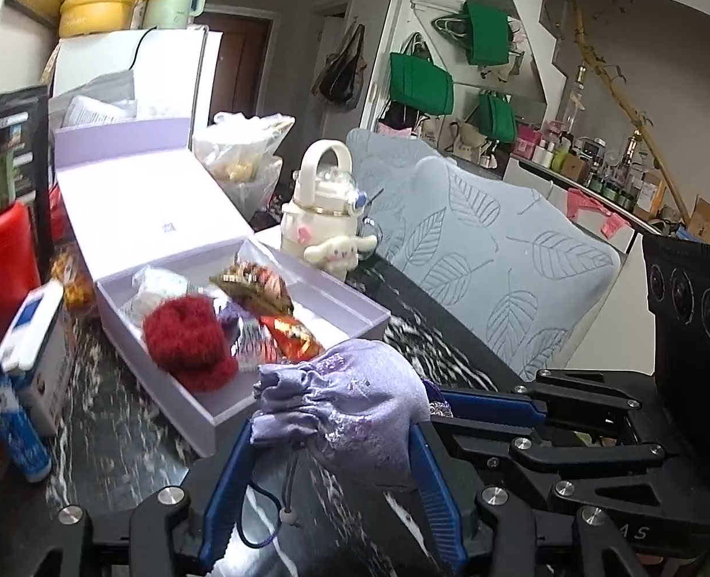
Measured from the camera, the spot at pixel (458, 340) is 18.3 inches away.
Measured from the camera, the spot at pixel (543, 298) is 20.9 inches away.
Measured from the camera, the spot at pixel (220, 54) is 118.2 inches away.
